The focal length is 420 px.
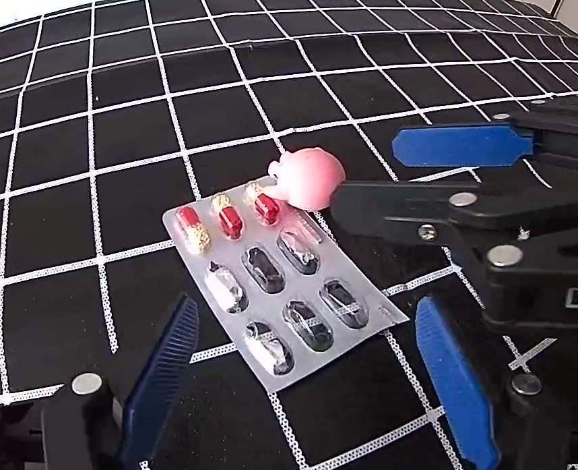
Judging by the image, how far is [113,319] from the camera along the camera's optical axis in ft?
0.468

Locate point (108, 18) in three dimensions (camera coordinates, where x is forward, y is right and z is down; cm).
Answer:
(28.0, -15.0, -17.2)

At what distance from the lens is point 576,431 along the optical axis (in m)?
0.061

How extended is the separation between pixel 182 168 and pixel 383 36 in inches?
8.16

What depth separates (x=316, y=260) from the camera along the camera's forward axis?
165 millimetres

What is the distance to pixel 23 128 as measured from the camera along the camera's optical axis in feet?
0.647

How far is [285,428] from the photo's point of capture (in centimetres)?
12.6

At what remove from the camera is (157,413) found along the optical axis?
0.267 ft

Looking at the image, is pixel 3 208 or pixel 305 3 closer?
pixel 3 208

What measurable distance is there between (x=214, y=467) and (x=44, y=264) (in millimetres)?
105

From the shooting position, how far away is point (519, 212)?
8.5 centimetres

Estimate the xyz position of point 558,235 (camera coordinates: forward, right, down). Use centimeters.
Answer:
(7.3, 5.6, 0.1)

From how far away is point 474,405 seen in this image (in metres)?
0.073

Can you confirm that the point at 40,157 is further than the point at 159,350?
Yes

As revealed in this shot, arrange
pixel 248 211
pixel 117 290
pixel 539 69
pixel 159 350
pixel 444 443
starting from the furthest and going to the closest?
pixel 539 69
pixel 248 211
pixel 117 290
pixel 444 443
pixel 159 350

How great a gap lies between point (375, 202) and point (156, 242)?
93mm

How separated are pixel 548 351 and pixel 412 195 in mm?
105

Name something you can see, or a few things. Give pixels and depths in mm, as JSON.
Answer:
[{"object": "black grid bedcover", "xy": [27, 209], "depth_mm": 166}, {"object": "small pink pig toy", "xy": [308, 179], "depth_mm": 169}, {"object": "silver blister pack", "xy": [284, 284], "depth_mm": 158}]
